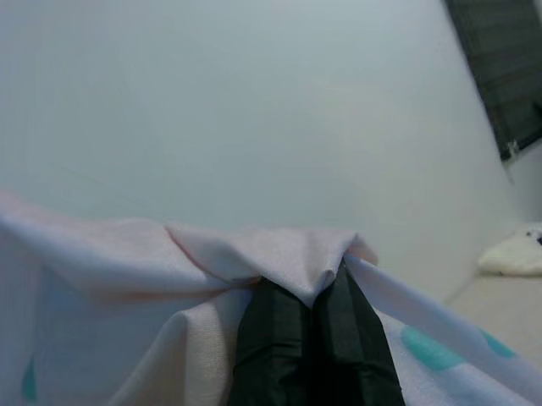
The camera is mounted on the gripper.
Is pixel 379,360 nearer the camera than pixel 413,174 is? Yep.
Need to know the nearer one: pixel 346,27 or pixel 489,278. Pixel 346,27.
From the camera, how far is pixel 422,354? 9.0 cm.
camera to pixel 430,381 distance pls 8.4 cm.
